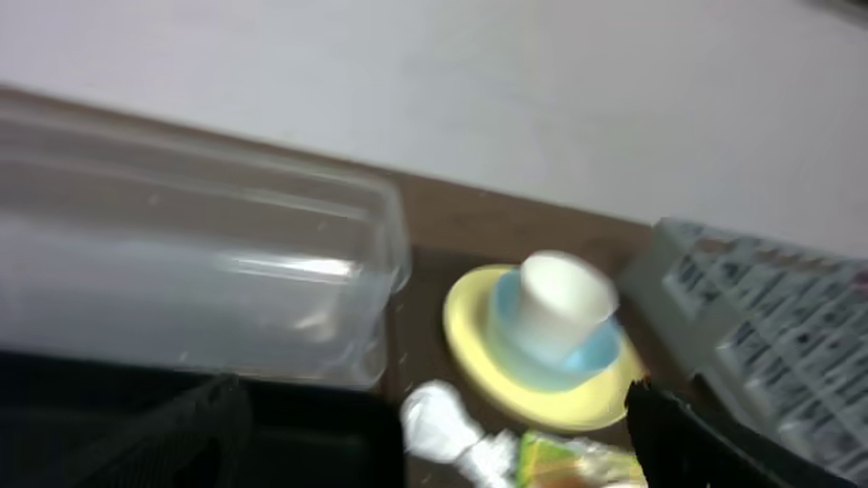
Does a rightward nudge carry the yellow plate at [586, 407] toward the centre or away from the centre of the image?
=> away from the centre
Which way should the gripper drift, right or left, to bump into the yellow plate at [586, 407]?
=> right
